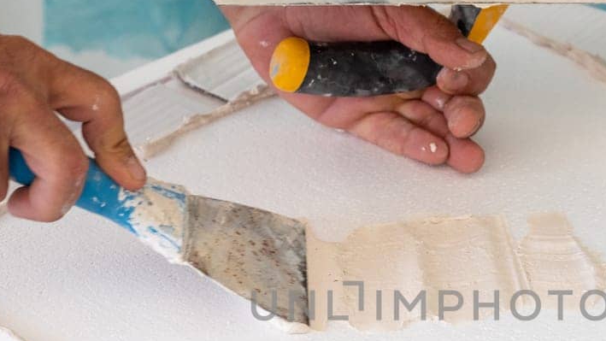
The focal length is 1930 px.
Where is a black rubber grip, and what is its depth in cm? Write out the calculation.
Location: (366, 69)
Opposite edges: (307, 70), (439, 69)
Size in pixels = √((439 − 307)² + (70 − 69)²) = 132 px
Physical size ≈ 8.0 cm
Depth = focal length × physical size / size in pixels = 1930 × 8.0 / 132 = 117.0 cm
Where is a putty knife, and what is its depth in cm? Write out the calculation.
Location: (205, 237)
Opposite edges: (8, 152), (304, 278)
Size in pixels = √((304 − 8)² + (278 − 152)²) = 322 px
Physical size ≈ 17.1 cm
Depth = focal length × physical size / size in pixels = 1930 × 17.1 / 322 = 102.5 cm
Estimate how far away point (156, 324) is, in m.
1.011
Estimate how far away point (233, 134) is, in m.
1.194
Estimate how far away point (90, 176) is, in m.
1.019
